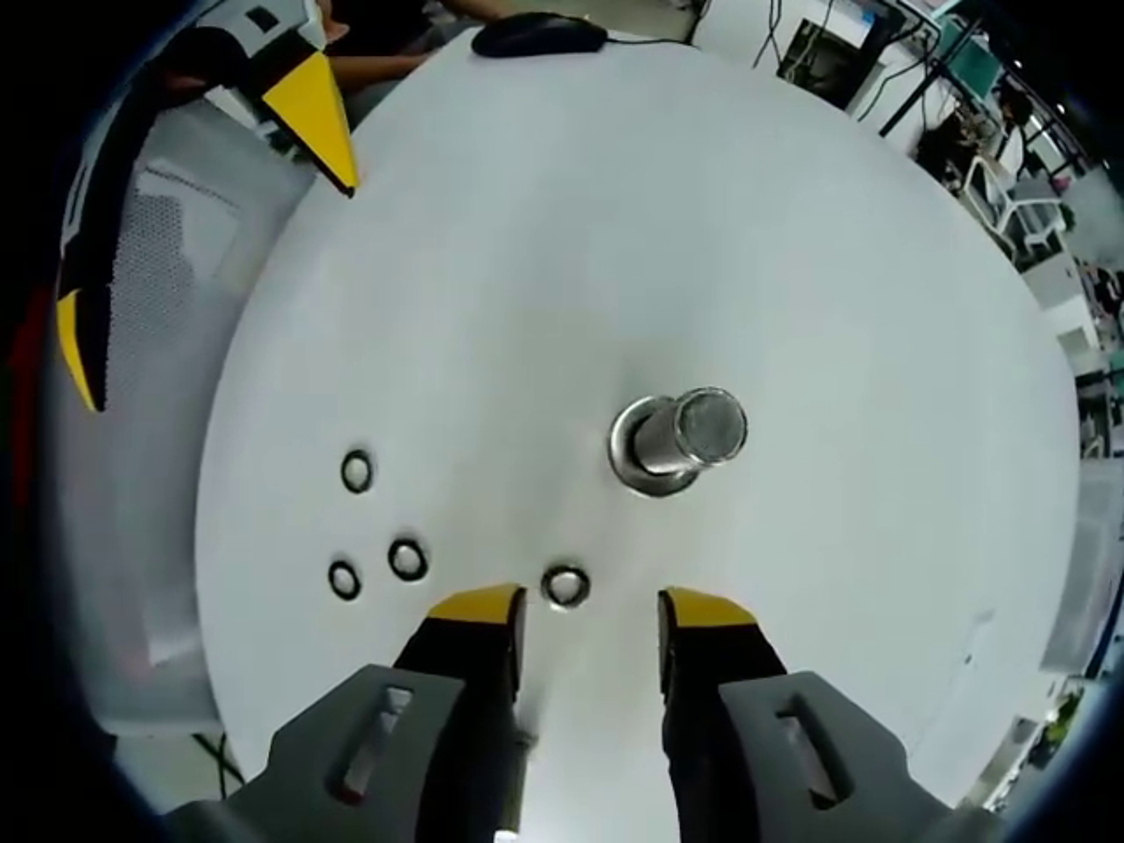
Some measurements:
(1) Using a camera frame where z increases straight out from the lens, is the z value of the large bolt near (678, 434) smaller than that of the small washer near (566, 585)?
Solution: Yes.
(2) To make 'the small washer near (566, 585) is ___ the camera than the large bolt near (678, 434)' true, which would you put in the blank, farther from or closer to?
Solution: Farther from.
